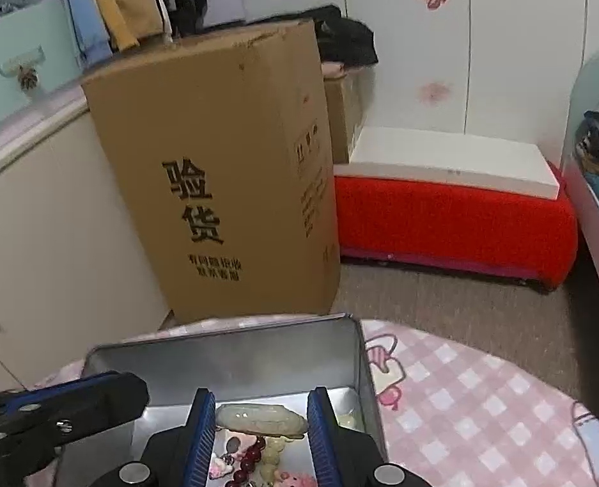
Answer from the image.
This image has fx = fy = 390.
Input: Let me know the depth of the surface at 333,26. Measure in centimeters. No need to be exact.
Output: around 95 cm
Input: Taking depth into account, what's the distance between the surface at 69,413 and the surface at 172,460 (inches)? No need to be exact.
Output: around 2 in
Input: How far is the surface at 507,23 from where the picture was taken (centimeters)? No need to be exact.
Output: around 99 cm
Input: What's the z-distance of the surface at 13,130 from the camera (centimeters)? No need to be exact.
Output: around 70 cm
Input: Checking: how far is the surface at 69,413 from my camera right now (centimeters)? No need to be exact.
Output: around 10 cm
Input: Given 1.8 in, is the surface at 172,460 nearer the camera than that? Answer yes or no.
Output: no
